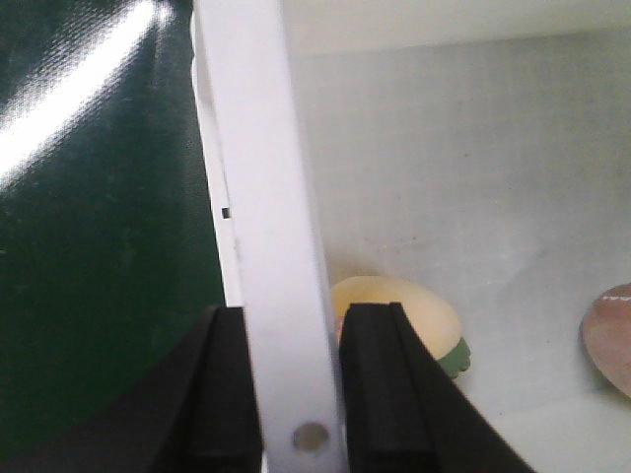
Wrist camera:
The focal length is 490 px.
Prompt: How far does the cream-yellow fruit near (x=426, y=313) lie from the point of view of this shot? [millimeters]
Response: Roughly 281mm.

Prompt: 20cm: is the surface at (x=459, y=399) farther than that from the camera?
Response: No.

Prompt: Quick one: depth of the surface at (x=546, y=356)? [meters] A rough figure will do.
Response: About 0.34m from the camera.

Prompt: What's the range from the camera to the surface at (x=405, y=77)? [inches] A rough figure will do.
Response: Its depth is about 13in.

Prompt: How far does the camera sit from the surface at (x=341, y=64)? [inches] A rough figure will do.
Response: It's 12in away.

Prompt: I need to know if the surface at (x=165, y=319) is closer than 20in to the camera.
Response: Yes.

